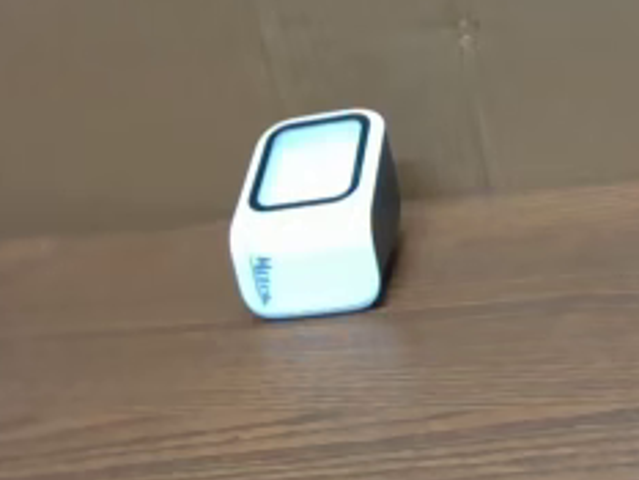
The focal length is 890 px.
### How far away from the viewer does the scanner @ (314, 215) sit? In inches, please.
20.8

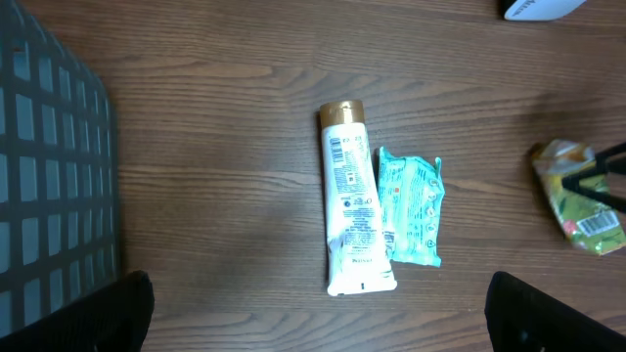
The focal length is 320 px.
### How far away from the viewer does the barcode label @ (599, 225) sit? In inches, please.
14.1

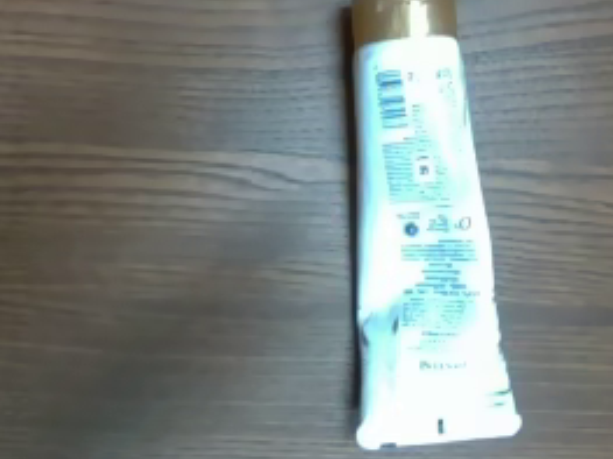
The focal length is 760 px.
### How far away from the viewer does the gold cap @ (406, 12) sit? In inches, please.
12.7

